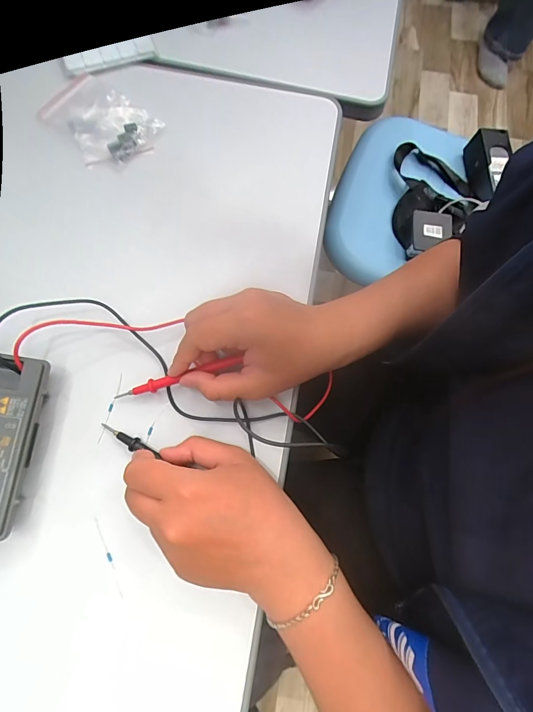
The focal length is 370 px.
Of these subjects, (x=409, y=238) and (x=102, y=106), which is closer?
(x=102, y=106)

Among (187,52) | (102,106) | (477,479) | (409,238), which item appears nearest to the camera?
(477,479)

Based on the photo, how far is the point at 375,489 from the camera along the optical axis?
0.380 meters

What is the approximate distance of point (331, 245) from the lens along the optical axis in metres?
0.631

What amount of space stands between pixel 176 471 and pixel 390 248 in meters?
0.570

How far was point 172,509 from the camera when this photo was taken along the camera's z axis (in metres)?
0.211

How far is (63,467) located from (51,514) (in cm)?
3.3

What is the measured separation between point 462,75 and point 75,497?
119.5cm

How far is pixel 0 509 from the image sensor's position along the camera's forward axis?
240mm

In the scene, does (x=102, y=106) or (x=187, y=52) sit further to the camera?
(x=187, y=52)

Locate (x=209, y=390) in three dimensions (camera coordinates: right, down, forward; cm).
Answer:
(-4.2, 2.5, 26.7)

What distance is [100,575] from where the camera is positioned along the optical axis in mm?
259

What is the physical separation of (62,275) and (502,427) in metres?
0.482

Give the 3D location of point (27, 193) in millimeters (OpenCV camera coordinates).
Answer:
(-253, -172, 387)

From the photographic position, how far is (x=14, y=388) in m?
0.256

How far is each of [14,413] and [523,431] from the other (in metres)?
0.320

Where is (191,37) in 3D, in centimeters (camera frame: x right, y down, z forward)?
(-8.5, -36.4, 41.8)

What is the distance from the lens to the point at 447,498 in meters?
0.252

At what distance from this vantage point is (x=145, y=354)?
304mm

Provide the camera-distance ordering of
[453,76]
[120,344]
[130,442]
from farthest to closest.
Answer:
[453,76] > [120,344] > [130,442]

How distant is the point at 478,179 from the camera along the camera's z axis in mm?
630

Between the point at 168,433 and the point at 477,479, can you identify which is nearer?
the point at 477,479

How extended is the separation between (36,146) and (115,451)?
319mm
